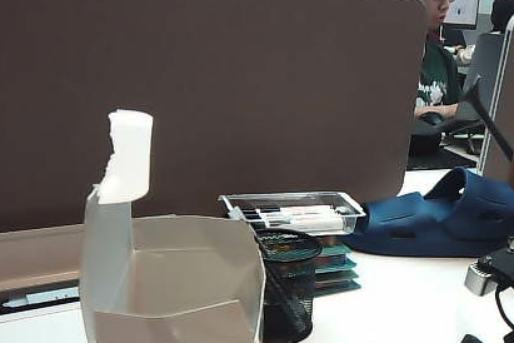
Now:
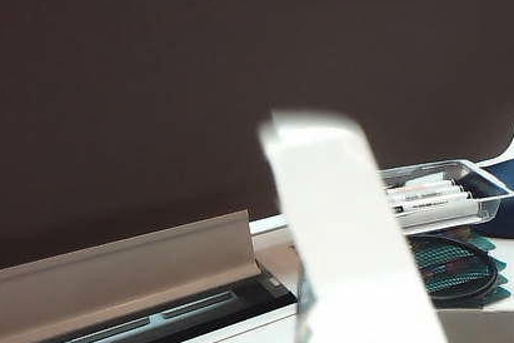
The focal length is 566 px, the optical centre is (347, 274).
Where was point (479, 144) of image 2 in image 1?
[370, 187]
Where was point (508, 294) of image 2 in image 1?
[358, 287]
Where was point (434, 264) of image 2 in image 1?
[303, 258]
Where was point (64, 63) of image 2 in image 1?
[50, 93]
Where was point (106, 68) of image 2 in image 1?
[79, 100]
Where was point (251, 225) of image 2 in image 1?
hidden
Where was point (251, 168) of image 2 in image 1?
[182, 183]
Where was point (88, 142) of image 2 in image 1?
[60, 149]
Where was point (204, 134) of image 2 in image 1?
hidden
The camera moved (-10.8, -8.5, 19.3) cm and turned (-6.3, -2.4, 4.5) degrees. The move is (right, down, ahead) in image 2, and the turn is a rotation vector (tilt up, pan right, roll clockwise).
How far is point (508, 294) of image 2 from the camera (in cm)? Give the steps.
In image 1: (358, 287)
Lens distortion: small
Without the rotation = (358, 287) rotated by (6.3, 2.4, -4.5) degrees = (380, 223)
Shift in x = 380 - 508 = -128 px
Pixels from centre = 380 - 347 = 33 px
Depth = (focal length · move right - pixels from centre · move ahead) / shift = (566 · (-10.8) - 33 · 19.3) / (-128) = (-6112.8 - 636.9) / (-128) = -6749.7 / (-128) = 52.7 cm
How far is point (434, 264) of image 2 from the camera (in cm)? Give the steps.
In image 1: (303, 258)
Lens distortion: small
Without the rotation = (303, 258) rotated by (6.3, 2.4, -4.5) degrees = (323, 198)
Shift in x = 323 - 434 = -111 px
Pixels from centre = 323 - 347 = -24 px
Depth = (focal length · move right - pixels from centre · move ahead) / shift = (566 · (-10.8) - (-24) · 19.3) / (-111) = (-6112.8 - (-463.2)) / (-111) = -5649.6 / (-111) = 50.9 cm
